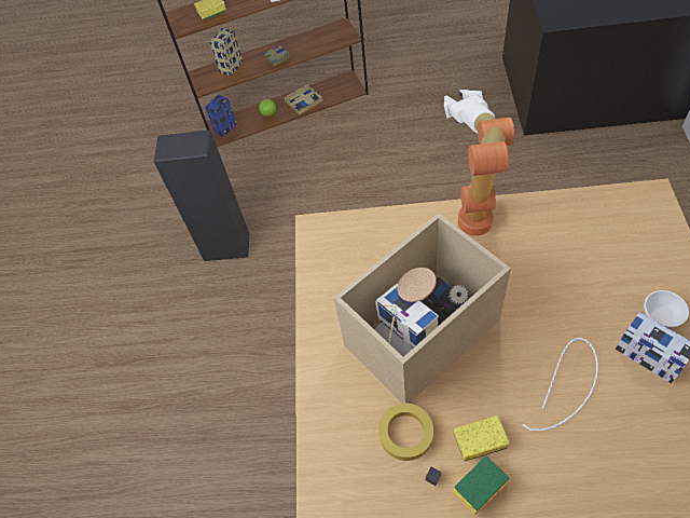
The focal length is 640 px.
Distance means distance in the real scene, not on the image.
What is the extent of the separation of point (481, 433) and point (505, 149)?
584 mm

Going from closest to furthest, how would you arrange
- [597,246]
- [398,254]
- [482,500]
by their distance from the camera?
[482,500] → [398,254] → [597,246]

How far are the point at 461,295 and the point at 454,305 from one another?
0.033 meters

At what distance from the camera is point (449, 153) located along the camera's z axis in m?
2.830

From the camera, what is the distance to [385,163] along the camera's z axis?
283.5 cm

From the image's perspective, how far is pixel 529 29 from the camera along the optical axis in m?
2.577

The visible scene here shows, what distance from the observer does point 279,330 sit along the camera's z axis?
2425 mm

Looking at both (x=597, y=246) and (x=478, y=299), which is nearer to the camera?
(x=478, y=299)

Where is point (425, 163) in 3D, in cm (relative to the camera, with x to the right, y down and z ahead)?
(35.1, -41.7, 281.3)

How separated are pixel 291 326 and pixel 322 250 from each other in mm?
859

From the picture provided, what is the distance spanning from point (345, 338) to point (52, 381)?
1.500 metres

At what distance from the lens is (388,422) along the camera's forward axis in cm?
134.3

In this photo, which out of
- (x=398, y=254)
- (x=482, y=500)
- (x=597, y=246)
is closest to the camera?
(x=482, y=500)

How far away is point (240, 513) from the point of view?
206.9 centimetres

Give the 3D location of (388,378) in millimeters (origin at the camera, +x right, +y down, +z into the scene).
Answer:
(92, 250, 1347)

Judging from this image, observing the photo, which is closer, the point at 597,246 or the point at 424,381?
the point at 424,381

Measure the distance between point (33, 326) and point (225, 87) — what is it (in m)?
1.261

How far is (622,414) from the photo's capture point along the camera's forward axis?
1330mm

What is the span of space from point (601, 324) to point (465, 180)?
1379 mm

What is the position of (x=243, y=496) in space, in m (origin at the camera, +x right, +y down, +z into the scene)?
(-0.334, 0.779, 2.097)

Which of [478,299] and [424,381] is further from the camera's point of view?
[424,381]

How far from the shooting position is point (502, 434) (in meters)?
1.300

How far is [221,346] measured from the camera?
7.908 feet
